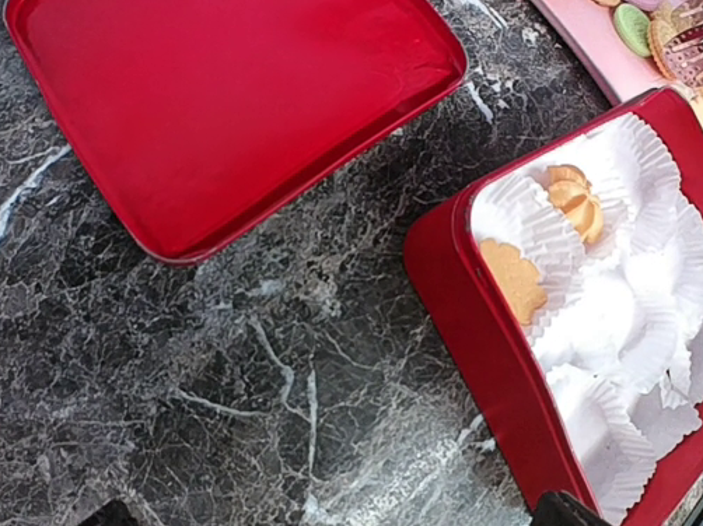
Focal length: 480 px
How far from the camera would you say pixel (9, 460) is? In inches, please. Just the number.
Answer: 6.2
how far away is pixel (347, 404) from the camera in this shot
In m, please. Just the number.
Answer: 0.202
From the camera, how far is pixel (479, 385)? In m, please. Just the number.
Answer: 0.202
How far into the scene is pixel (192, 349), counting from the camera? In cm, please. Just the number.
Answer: 18.9
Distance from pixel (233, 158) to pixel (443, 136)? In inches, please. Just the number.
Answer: 4.1
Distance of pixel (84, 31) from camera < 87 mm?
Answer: no
